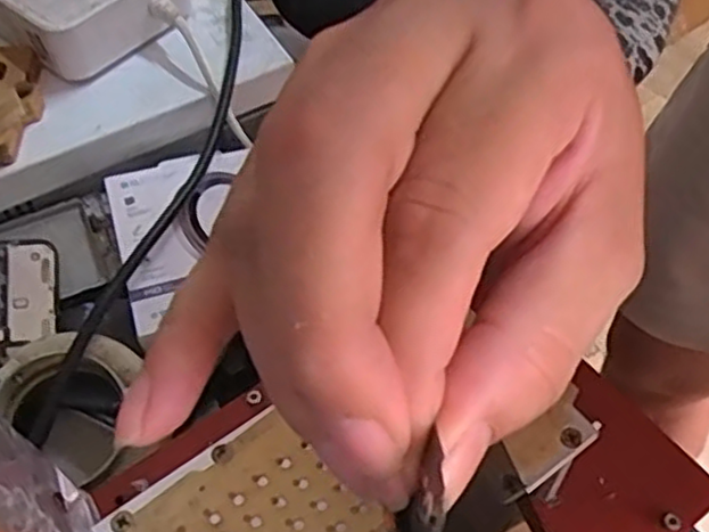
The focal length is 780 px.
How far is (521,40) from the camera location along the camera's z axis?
147 millimetres

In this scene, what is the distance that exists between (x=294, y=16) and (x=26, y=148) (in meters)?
0.807

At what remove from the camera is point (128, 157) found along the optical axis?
47.4 cm

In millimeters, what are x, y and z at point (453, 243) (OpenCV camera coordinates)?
(17, -4, 133)

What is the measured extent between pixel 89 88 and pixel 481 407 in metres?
0.411

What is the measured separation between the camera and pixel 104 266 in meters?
0.441

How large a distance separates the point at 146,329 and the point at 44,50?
0.189 m

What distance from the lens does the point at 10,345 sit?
1.328ft

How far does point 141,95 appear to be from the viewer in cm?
46.6

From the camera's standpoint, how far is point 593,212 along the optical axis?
6.43 inches

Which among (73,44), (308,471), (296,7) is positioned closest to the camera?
(308,471)

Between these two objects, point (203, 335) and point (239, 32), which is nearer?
point (203, 335)

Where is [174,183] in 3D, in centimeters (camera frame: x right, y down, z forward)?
(-10.2, -4.6, 44.1)

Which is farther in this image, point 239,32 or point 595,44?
point 239,32

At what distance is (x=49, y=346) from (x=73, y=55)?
18.4 centimetres

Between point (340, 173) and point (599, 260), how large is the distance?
69 mm

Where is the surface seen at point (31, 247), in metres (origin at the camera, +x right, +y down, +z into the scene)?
(-0.179, -0.010, 0.426)

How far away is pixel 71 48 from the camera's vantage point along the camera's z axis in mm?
456

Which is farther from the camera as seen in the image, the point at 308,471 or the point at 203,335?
the point at 308,471

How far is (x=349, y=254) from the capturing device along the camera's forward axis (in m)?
0.118

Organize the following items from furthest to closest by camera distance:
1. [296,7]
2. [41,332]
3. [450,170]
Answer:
1. [296,7]
2. [41,332]
3. [450,170]

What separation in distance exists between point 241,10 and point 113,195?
0.516 feet

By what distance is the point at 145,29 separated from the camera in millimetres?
485
